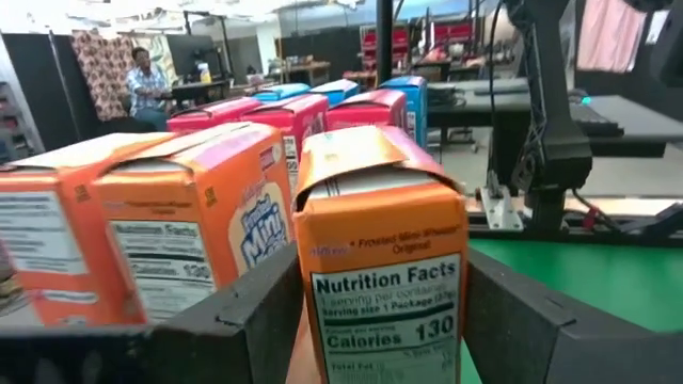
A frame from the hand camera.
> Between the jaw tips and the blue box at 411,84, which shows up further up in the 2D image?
the blue box at 411,84
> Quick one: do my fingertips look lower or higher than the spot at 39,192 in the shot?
lower
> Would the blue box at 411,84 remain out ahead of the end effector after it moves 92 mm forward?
yes
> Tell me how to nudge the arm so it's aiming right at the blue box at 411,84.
right 47 mm; up 43 mm
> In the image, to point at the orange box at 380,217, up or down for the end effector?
up
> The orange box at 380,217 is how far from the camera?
77 mm
